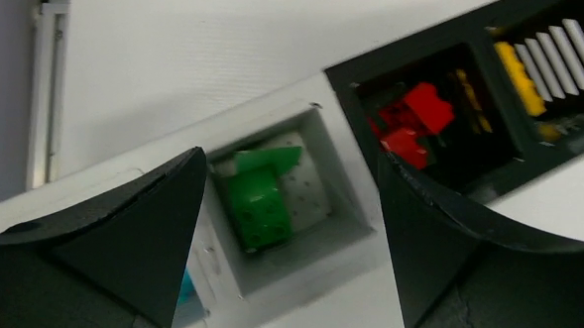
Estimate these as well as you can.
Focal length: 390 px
<question>Determine whether the green brick seen at (255, 203) is positioned to the right of the gripper in the frame.
1) Yes
2) No</question>
<answer>2</answer>
<question>find the forward offset of the green brick seen at (255, 203) from the fingertips along the tool axis
1) 3 cm
2) 2 cm</question>
<answer>1</answer>
